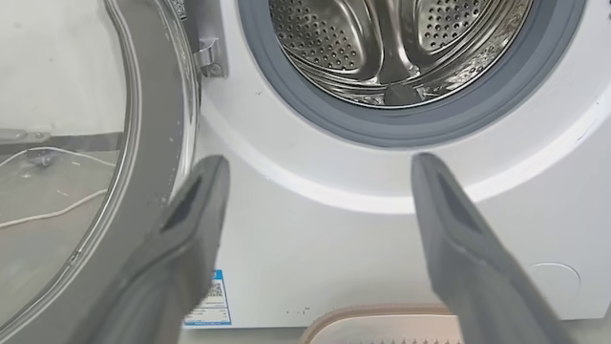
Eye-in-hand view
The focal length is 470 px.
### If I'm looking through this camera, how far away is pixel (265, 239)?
About 59.6 cm from the camera.

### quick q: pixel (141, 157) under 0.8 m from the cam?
yes

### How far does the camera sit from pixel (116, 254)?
Maybe 37.1 cm.

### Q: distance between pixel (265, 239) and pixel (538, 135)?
34.8 cm or so.

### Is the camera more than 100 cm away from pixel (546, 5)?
no

